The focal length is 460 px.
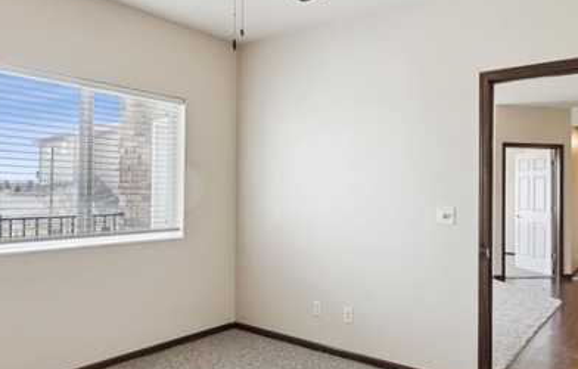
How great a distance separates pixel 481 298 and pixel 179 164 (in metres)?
2.60

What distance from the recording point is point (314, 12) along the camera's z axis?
3549mm

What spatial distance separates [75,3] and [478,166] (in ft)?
9.66

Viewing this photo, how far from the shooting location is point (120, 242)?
3.54m

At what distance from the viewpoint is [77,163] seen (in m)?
3.39

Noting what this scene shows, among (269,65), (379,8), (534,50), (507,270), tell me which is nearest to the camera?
(534,50)

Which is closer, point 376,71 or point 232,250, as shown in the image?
point 376,71

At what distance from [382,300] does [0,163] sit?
273cm

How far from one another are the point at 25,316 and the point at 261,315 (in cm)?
189

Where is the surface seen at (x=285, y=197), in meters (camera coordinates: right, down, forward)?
(-0.02, 0.11, 4.06)

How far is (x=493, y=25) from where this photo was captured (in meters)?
2.94

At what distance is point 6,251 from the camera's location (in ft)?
9.70

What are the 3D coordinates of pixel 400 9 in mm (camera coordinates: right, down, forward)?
(824, -1281, 3368)

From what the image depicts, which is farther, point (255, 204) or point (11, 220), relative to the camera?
point (255, 204)

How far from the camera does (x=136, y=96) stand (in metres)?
3.69

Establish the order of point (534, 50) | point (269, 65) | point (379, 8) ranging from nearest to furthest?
1. point (534, 50)
2. point (379, 8)
3. point (269, 65)

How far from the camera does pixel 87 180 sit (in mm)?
3456

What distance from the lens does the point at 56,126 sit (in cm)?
326

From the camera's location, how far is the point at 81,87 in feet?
11.1

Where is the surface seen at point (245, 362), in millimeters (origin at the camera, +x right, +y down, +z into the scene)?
(-325, 1357, 3505)

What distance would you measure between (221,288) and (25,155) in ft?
6.53

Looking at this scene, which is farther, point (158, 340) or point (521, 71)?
point (158, 340)

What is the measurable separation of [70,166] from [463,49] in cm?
284
